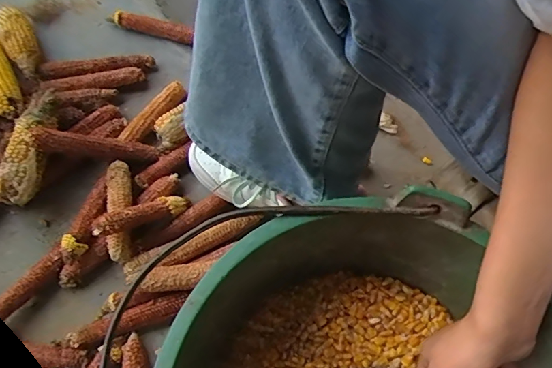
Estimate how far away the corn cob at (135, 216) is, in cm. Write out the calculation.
Endpoints: (91, 229), (189, 200)
Physical span ≈ 12.7 cm
Span in the image = √((189 − 91)² + (229 − 200)²) = 102 px
Focal length ≈ 440 px
Distance = focal length × physical span / span in the image = 440 × 12.7 / 102 = 54.8 cm
